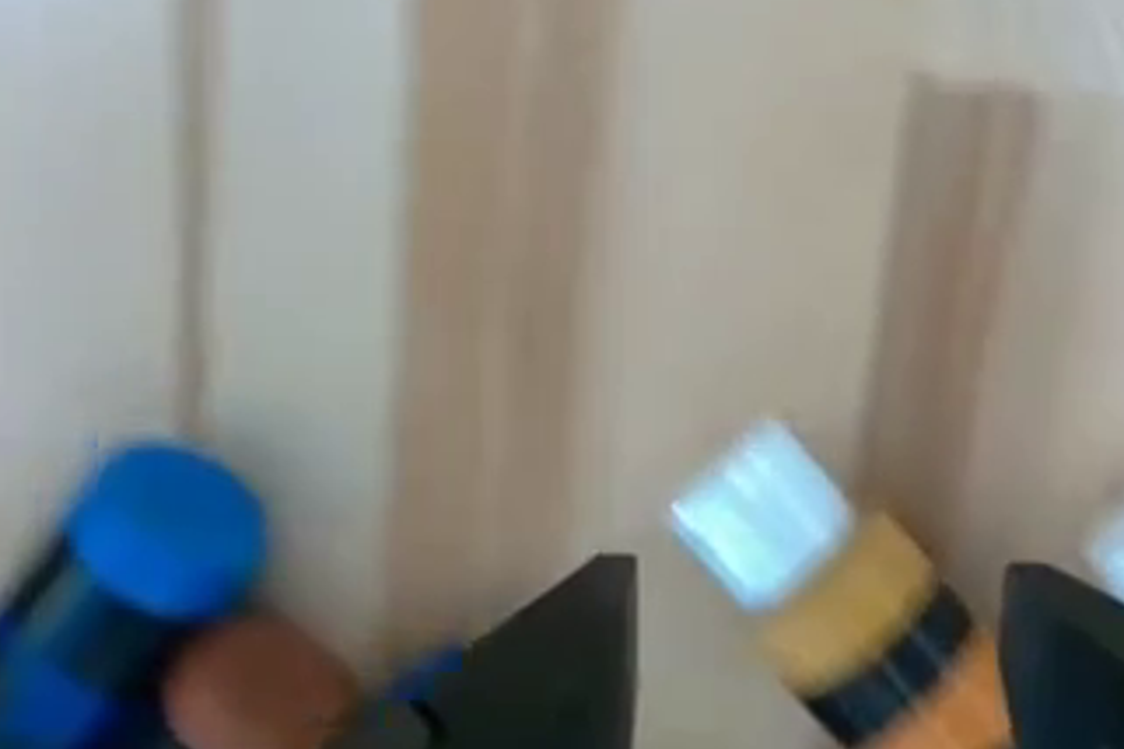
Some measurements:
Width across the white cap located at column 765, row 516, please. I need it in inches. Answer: My estimate is 1.0 in.
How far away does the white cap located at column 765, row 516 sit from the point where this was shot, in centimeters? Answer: Somewhere near 19.3 cm.
